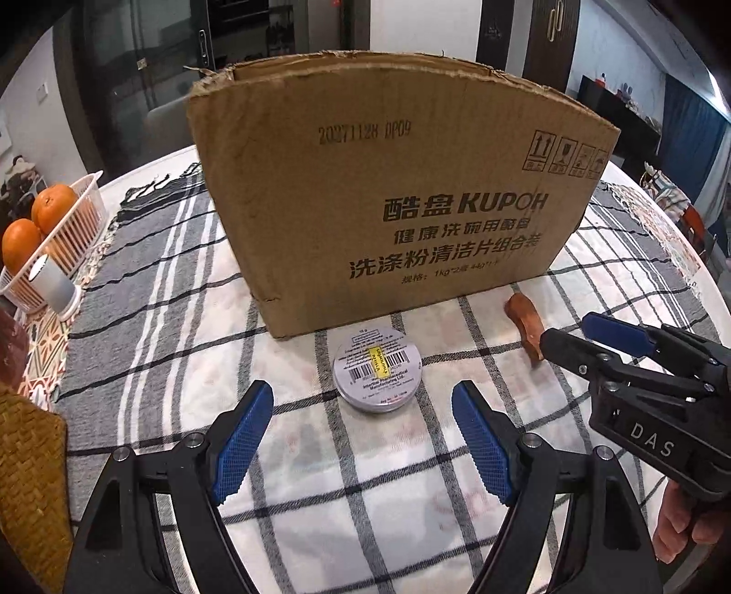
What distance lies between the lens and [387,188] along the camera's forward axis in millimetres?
105

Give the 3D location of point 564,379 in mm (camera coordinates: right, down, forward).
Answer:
(145, 49, 160)

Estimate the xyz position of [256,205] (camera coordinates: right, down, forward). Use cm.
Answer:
(-3.9, -3.9, 9.4)

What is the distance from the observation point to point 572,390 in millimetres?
154

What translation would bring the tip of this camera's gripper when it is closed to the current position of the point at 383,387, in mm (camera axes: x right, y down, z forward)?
(11, 6, 13)

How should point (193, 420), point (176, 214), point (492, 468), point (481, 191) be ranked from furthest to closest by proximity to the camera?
point (176, 214), point (193, 420), point (481, 191), point (492, 468)

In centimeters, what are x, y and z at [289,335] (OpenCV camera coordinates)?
(-4.6, 1.6, 17.5)

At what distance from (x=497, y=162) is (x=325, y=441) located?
16.6 cm

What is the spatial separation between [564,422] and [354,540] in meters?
0.151

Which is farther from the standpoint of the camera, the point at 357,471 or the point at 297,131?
the point at 357,471

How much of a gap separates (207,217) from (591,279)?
41.2cm

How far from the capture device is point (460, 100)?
7.6 cm

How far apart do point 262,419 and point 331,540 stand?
0.263ft

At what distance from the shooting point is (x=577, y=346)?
0.111 m

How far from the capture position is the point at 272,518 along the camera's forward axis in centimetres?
11.5

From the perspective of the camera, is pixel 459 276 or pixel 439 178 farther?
pixel 459 276

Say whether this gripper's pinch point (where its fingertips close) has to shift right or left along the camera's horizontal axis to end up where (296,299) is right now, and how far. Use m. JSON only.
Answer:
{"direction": "left", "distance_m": 0.035}

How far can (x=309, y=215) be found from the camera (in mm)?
106

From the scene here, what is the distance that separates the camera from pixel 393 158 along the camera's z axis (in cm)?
9.3

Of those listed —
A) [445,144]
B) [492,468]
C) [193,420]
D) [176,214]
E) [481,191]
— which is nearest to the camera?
[492,468]

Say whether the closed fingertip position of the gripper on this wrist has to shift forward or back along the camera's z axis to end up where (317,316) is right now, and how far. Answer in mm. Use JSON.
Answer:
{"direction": "forward", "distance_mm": 36}

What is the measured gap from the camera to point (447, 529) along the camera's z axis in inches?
4.42

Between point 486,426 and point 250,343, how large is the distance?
5.95 inches

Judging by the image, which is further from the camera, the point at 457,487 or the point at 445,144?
the point at 457,487

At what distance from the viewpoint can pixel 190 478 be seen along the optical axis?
57 millimetres

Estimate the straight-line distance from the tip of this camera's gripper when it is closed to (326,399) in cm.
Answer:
3.8

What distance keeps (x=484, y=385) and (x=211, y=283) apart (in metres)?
0.218
